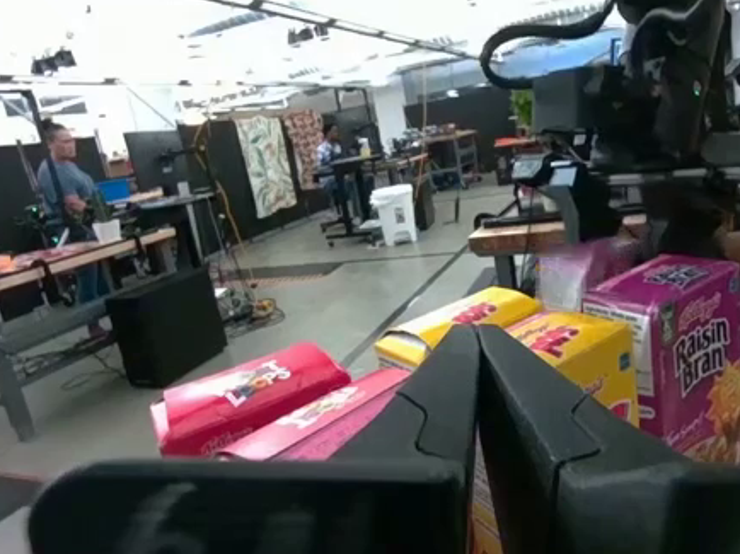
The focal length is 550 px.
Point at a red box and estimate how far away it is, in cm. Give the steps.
Pixel: (215, 409)
Opposite edges: (158, 432), (341, 368)
Span in the image = √((341 - 158)² + (432 - 368)²) = 194 px
Actual span ≈ 7.0 cm
Depth = focal length · actual span / span in the image = 550 · 7.0 / 194 = 19.8 cm
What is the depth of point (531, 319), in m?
0.233
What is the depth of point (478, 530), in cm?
21.4
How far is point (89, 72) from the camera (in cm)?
485.7
